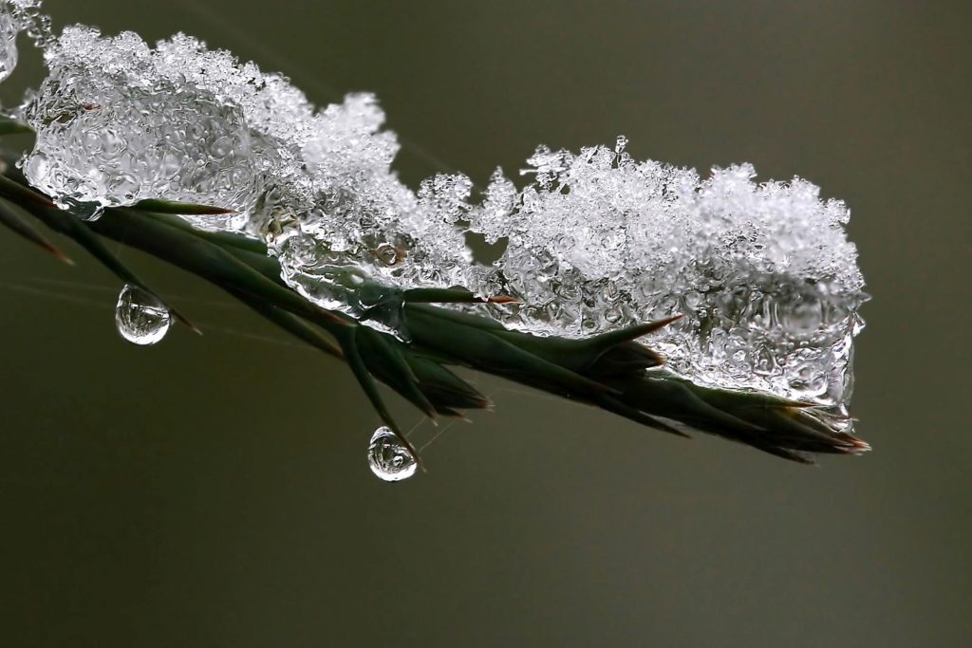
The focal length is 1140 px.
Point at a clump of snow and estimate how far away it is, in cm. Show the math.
Location: (414, 239)
Opposite edges: (29, 105), (857, 321)
Size in pixels = √((857 − 29)² + (321 − 105)²) = 856 px
True size ≈ 3.8 cm
Depth = focal length × true size / size in pixels = 1140 × 3.8 / 856 = 5.1 cm
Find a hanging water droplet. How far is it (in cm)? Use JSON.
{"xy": [140, 316], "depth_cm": 6.4}
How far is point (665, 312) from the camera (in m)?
0.05
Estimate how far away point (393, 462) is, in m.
0.07
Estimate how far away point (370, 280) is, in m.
0.05
